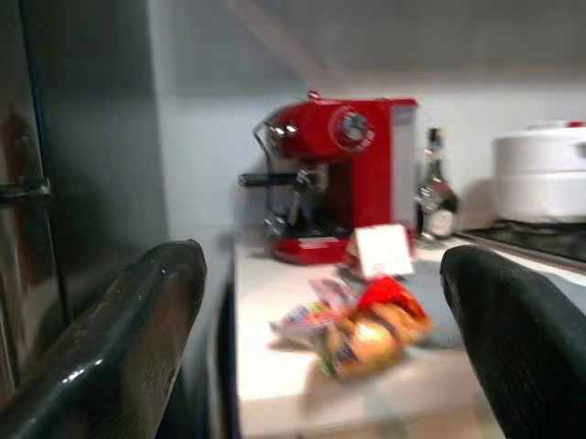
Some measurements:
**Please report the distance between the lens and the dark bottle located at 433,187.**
29.8 in

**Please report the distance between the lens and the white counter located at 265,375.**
11.6 in

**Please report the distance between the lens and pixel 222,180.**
31.5 in

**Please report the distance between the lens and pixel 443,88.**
33.5 in

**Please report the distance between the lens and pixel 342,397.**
10.7 in

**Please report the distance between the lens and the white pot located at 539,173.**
26.5 in

